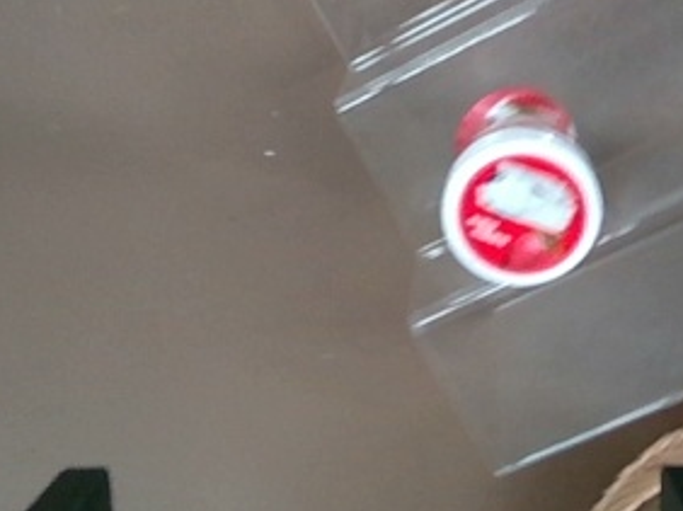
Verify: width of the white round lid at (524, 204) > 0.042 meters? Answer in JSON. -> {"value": true}
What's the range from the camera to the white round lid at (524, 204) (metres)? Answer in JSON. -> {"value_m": 0.323}
